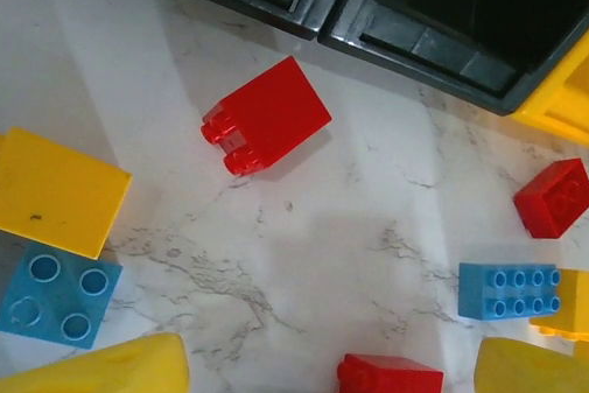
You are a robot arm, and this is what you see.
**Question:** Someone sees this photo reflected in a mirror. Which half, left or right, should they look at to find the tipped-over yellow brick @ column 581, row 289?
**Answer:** left

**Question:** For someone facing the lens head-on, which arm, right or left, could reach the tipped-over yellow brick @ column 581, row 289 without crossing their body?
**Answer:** left

